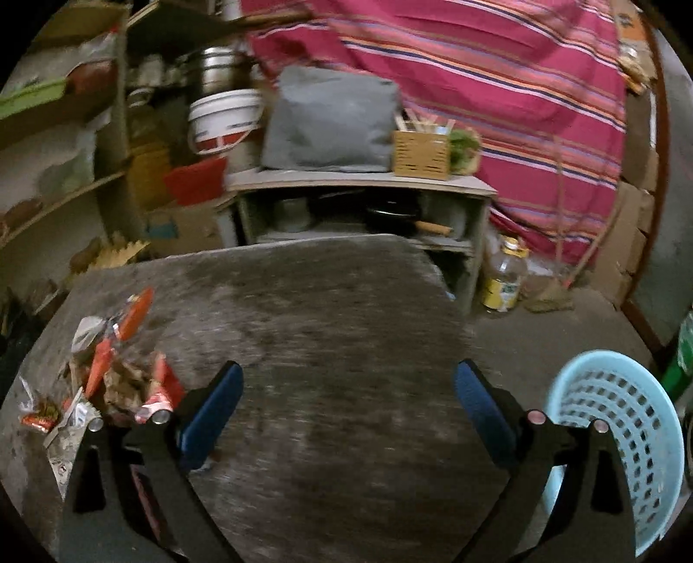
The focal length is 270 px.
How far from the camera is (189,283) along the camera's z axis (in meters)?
0.351

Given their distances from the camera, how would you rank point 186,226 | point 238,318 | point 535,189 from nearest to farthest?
1. point 238,318
2. point 186,226
3. point 535,189

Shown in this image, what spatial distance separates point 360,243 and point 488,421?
366 mm

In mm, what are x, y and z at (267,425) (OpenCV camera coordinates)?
(-62, 109, 181)

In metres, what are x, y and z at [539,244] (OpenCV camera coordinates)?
(0.928, -0.193, 1.044)

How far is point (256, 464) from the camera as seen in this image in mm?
151

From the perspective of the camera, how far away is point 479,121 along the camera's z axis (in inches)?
32.03

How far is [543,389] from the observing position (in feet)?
2.198

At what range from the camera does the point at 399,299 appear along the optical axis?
0.302 meters

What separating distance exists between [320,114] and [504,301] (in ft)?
3.097

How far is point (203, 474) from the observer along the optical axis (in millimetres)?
138

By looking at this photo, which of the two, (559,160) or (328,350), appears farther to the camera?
(559,160)

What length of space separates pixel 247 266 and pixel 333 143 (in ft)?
1.686

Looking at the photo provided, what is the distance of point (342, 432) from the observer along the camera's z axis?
0.175 meters

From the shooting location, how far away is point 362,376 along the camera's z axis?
0.716ft

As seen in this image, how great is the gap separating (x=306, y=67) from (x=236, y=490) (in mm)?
980

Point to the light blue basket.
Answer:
(623, 428)

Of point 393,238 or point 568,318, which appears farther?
point 568,318
